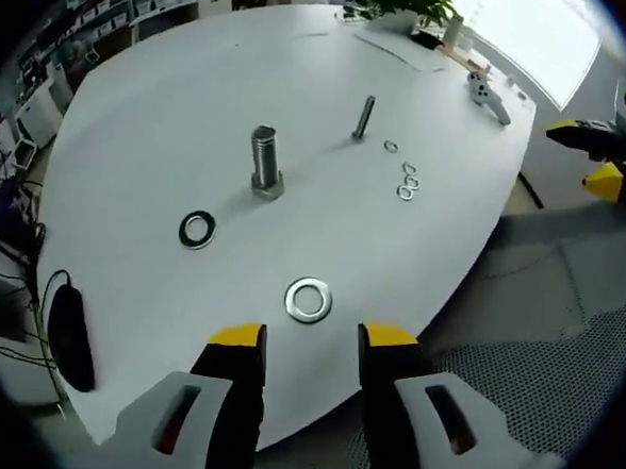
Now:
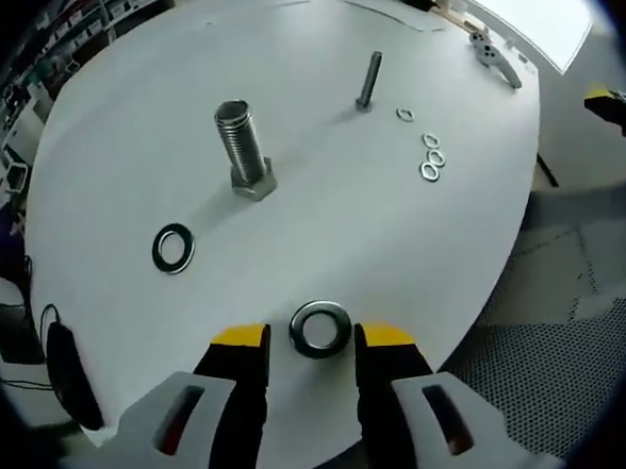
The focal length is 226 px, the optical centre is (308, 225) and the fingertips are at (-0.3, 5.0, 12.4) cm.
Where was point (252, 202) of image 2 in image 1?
[266, 202]
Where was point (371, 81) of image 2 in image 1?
[364, 119]
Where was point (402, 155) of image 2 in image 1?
[385, 179]
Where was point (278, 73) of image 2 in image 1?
[292, 102]
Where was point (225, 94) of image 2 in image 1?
[248, 110]
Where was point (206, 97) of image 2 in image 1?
[229, 111]
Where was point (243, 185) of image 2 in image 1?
[260, 187]
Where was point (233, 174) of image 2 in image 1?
[254, 179]
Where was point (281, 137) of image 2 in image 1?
[291, 156]
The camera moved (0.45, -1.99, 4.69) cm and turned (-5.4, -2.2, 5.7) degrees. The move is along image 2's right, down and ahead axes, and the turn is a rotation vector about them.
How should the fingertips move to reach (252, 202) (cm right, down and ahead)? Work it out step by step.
Match in image 1: (266, 202)
Lens distortion: small
Corrected for the turn = (266, 202) rotated by (5.4, 2.2, -5.7) degrees = (271, 184)
Shift in x = 271 − 252 = 19 px
Pixels from centre = 271 − 308 = -37 px
Depth = (focal length × move right − pixels from centre × move ahead) / shift = (226 × 0.45 − (-37) × 4.69) / 19 = (101.7 − (-173.53)) / 19 = 275.23 / 19 = 14.5 cm
Right of the camera = (x − centre x) × depth / focal length = (252 − 308) × 14.5 / 226 = -3.6 cm
Down from the camera = (y − centre y) × depth / focal length = (202 − 225) × 14.5 / 226 = -1.5 cm
Offset = (right, down, depth) − fingertips = (-3.6, -1.5, 14.5) − (-0.3, 5.0, 12.4) = (-3.3, -6.5, 2.1) cm
Between the fingers? no
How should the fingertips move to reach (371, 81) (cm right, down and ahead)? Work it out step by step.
Match in image 1: (364, 119)
Lens distortion: too large to triangulate
Depth ≈ 15.3 cm
Right of the camera ≈ 5.1 cm
Down from the camera ≈ -11.9 cm
Offset = (right, down, depth) − fingertips = (5.1, -11.9, 15.3) − (-0.3, 5.0, 12.4) = (5.4, -16.9, 2.9) cm
Between the fingers? no
